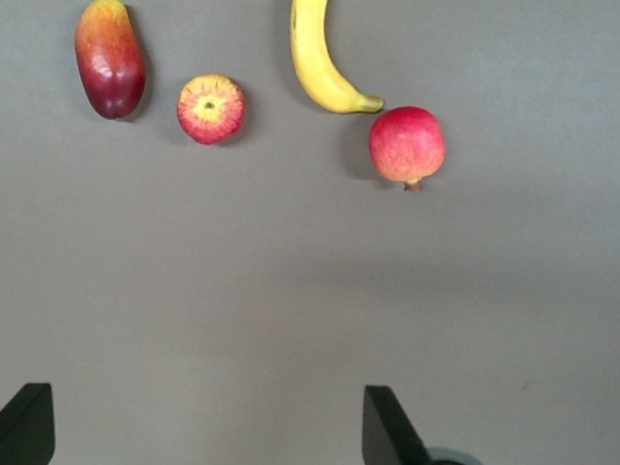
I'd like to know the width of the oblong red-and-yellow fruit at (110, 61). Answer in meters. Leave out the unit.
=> 0.065
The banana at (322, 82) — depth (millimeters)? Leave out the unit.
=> 541
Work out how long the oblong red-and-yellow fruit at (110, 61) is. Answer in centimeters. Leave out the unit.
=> 11.4
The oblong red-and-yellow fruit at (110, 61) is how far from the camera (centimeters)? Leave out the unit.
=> 52.7
